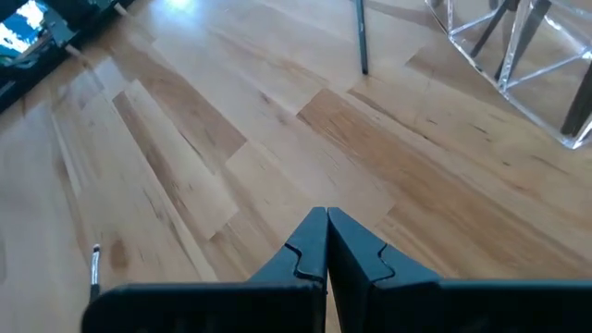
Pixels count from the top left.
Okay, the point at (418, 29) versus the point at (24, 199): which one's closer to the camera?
point at (418, 29)

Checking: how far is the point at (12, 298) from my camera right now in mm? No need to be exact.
291

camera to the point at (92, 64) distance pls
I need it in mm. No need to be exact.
474

